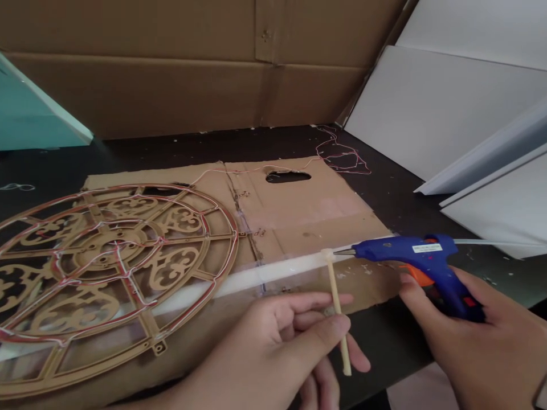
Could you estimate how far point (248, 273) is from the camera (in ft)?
0.662

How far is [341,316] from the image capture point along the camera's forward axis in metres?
0.142

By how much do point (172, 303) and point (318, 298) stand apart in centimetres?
13.8

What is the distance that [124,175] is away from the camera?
1.018ft

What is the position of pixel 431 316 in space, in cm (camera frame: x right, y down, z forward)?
(14.2, 13.3, 15.5)

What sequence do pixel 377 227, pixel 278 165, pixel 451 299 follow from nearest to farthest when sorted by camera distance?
pixel 451 299 < pixel 377 227 < pixel 278 165

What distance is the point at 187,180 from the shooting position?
11.91 inches

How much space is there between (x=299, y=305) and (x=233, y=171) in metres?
0.278

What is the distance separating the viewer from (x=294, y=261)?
8.35 inches

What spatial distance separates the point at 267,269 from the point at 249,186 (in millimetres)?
174

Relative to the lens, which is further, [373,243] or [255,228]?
[255,228]

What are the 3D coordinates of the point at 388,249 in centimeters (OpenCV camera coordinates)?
(12.2, 6.2, 18.5)

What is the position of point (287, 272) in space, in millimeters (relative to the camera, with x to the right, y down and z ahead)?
(16, 101, 203)

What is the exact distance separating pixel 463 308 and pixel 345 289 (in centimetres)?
10.5

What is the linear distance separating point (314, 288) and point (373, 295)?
6.6 cm

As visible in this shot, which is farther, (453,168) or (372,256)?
(453,168)

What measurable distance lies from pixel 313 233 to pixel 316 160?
22.7 cm

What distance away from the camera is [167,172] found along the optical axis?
0.322 meters

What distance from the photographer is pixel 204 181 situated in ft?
0.995

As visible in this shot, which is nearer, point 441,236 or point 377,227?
point 441,236

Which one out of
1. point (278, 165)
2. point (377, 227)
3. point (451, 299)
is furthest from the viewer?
point (278, 165)

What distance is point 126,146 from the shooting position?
0.390 meters

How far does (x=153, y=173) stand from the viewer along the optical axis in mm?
317
